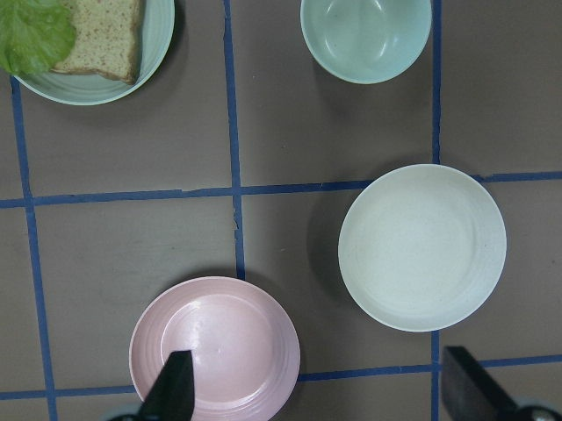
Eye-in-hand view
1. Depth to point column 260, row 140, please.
Around 0.485 meters
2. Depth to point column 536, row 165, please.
Around 0.505 meters
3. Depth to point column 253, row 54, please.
Around 0.473 meters
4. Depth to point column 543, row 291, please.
Around 0.525 meters
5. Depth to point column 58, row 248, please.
Around 0.489 meters
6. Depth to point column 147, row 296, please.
Around 0.502 meters
